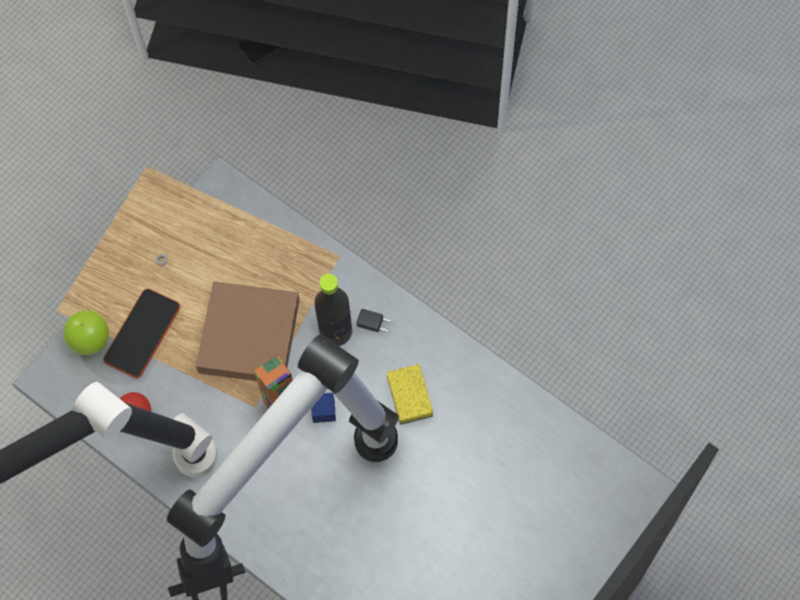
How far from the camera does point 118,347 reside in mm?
2896

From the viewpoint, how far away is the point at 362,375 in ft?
9.447

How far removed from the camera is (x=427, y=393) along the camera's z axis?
2838mm

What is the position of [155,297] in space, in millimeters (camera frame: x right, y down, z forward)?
(-442, -5, 2931)

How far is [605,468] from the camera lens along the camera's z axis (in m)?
2.810

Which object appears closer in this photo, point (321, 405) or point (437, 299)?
point (321, 405)

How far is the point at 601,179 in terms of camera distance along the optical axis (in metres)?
3.850

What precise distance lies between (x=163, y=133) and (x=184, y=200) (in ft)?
3.093

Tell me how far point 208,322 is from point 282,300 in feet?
0.449

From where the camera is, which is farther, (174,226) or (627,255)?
(627,255)

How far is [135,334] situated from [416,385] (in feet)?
1.686

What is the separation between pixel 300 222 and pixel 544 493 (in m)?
0.672

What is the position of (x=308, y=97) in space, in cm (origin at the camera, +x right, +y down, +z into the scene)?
(-22.2, -49.2, 394.2)

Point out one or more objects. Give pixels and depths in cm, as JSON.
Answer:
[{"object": "box", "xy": [246, 329], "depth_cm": 287.3}, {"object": "sponge", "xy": [409, 394], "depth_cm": 283.7}]

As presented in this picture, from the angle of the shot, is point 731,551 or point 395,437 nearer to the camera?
point 395,437

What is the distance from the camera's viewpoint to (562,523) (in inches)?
109.27

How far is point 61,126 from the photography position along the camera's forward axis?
154.44 inches

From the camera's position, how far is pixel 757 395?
143.56 inches
